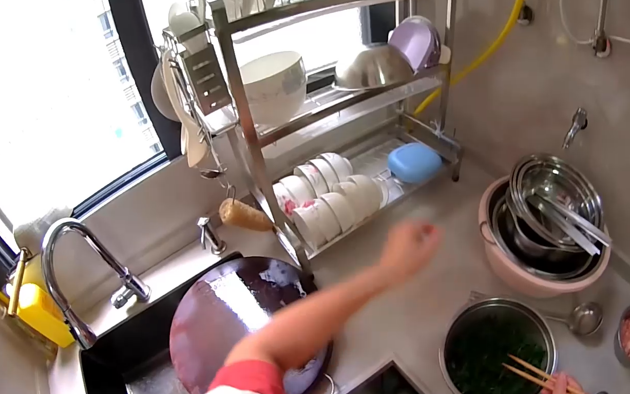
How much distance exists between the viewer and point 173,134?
68.2cm

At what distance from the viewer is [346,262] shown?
2.454ft

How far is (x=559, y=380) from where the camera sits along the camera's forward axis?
0.307 m

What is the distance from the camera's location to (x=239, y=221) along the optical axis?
2.355ft

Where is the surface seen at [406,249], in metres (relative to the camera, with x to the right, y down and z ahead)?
(0.128, 0.074, 0.429)

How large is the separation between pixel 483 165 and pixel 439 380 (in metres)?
0.588

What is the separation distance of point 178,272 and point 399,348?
0.592 metres

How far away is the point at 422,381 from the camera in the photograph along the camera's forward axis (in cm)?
50.2

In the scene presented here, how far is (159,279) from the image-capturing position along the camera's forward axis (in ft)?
2.569

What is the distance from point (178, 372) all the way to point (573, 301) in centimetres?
89.1

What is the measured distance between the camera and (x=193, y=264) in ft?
2.641

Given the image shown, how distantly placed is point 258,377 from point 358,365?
0.344 metres

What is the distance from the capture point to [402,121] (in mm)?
988

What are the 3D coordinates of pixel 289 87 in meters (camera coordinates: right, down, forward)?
(-0.048, -0.193, 0.538)

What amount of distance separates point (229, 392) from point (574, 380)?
1.545ft

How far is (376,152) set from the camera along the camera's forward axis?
984mm

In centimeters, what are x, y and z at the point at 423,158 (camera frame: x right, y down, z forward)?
(29.1, -10.7, 81.8)
